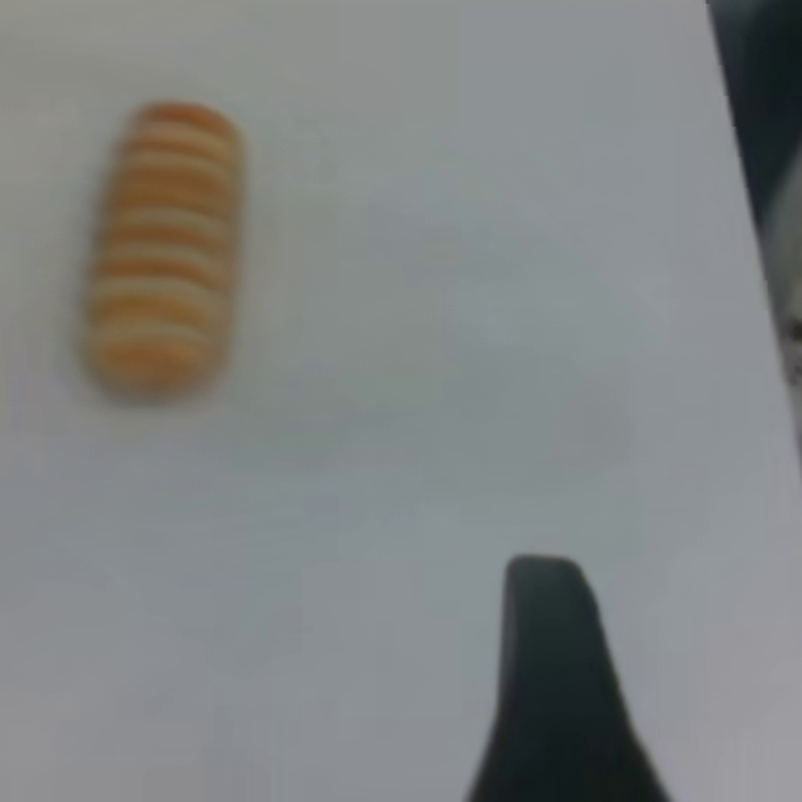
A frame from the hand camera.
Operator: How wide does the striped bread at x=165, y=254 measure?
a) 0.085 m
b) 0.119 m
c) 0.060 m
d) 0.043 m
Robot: c
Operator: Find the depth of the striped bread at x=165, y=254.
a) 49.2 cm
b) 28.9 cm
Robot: a
